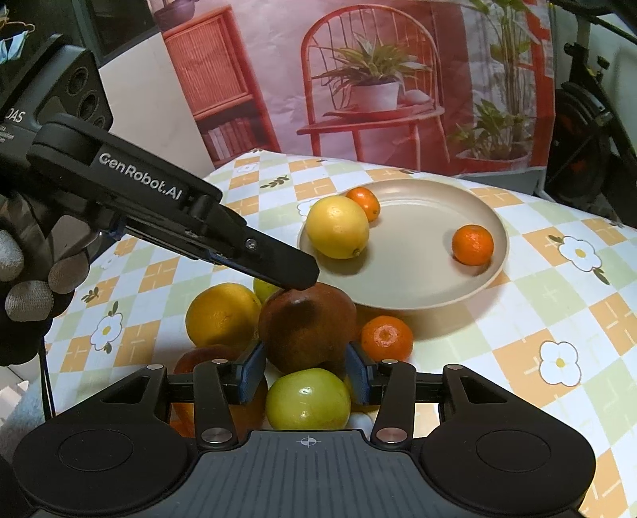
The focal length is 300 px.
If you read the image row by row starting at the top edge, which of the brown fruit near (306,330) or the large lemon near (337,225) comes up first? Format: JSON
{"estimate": "the large lemon"}
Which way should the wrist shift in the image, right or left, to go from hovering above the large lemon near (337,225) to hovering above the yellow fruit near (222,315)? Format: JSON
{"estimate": "left"}
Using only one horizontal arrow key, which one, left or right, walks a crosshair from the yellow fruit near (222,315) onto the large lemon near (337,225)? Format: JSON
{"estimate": "right"}
